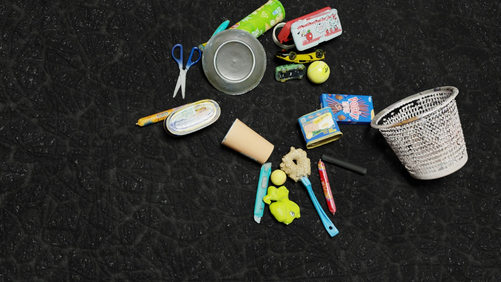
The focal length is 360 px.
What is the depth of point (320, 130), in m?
0.956
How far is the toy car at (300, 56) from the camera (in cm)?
106.0
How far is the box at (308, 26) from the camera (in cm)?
106.1
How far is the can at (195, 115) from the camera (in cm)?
93.0
